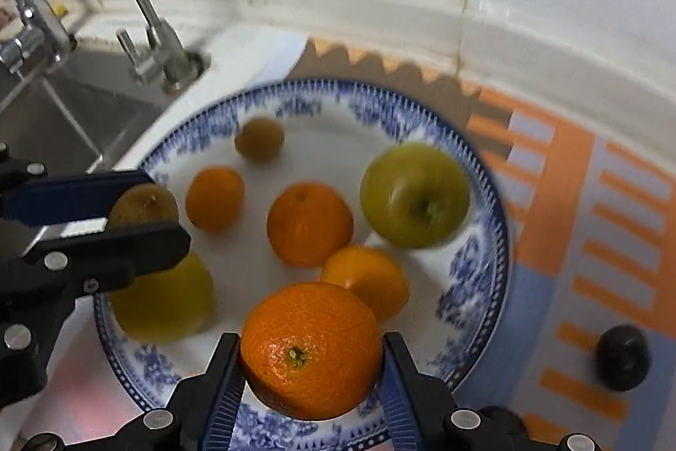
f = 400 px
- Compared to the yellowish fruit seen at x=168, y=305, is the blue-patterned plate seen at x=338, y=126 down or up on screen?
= up
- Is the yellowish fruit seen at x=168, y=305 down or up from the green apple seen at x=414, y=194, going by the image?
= down
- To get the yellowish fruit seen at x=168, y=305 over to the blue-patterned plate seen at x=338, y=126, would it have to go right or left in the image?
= right
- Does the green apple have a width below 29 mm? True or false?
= false
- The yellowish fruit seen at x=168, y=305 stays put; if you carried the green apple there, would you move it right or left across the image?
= left
